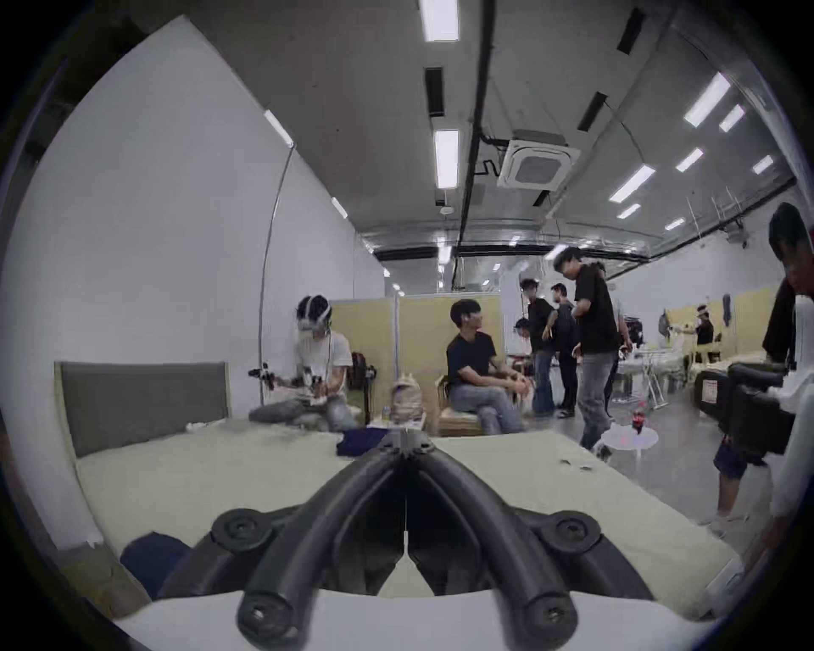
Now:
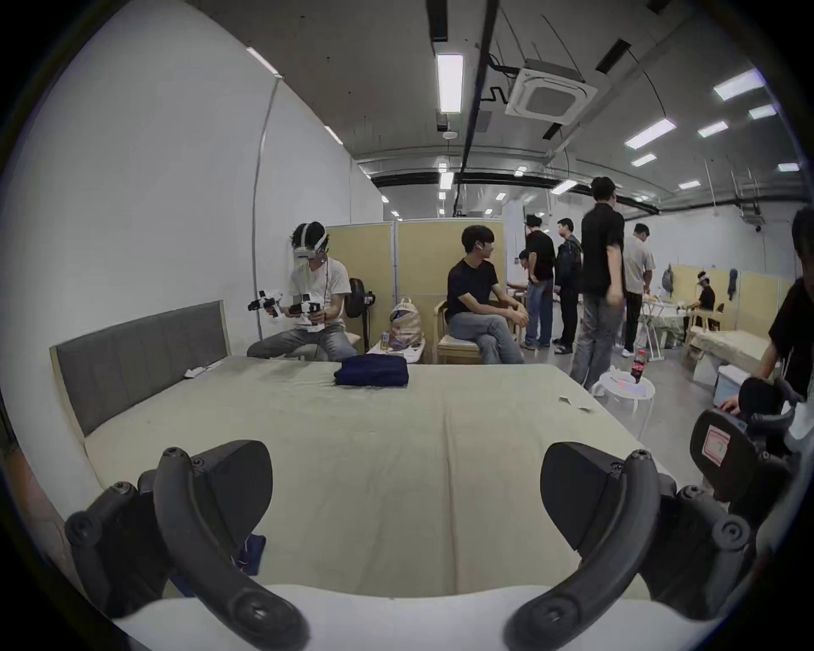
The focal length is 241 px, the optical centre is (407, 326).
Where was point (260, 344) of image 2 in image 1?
[261, 409]
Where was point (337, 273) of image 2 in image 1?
[339, 345]
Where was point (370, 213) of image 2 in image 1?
[372, 288]
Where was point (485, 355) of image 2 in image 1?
[485, 427]
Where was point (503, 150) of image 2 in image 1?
[497, 221]
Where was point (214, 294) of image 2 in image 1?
[219, 356]
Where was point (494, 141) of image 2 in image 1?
[489, 213]
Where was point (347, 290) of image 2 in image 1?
[349, 363]
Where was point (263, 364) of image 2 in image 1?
[263, 428]
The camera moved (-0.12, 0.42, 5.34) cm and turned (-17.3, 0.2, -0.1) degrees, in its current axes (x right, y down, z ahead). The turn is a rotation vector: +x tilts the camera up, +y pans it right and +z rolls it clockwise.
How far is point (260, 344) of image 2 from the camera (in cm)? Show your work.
In image 1: (261, 409)
Lens distortion: too large to triangulate
Depth ≈ 138.0 cm
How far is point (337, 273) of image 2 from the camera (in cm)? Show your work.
In image 1: (339, 345)
Lens distortion: small
Corrected for the turn = (339, 345) rotated by (17.3, -0.2, 0.1) degrees = (337, 271)
Parallax in y = 271 − 273 = -2 px, too small to triangulate
Depth ≈ 153.3 cm
